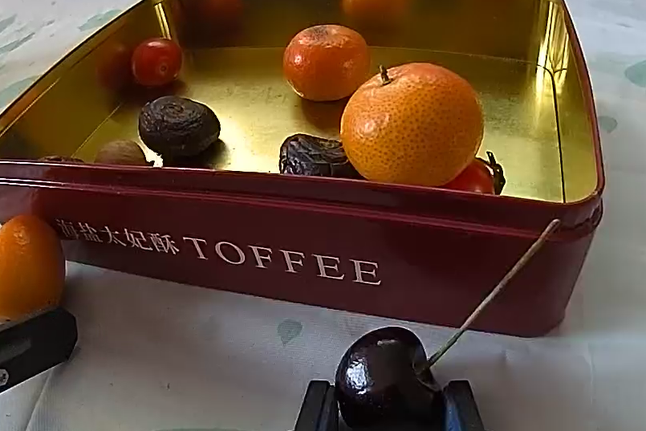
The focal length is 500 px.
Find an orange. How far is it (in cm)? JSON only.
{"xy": [415, 123], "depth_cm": 12.6}
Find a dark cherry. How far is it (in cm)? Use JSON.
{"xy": [383, 387], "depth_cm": 11.1}
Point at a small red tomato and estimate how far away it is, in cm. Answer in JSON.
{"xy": [156, 61], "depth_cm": 23.7}
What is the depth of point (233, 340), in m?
0.145
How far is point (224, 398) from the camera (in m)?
0.133
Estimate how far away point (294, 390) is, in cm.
13.4
